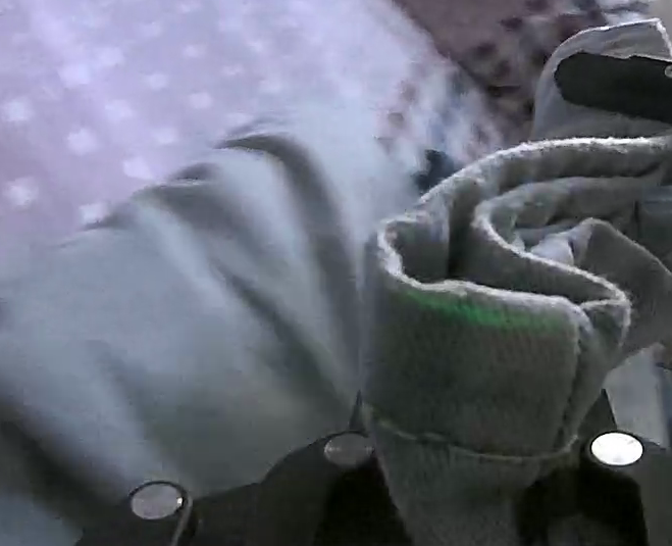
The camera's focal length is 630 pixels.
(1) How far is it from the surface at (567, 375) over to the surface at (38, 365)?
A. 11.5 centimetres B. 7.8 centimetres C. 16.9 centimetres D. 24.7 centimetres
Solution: A
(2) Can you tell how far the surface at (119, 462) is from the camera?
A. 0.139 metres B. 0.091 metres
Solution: A
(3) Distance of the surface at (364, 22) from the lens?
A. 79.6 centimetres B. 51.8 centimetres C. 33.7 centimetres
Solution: B
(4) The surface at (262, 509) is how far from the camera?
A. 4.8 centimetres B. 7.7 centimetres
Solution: B
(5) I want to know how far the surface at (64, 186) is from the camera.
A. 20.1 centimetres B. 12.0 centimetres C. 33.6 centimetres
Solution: A
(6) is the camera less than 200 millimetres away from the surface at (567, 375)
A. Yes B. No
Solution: A
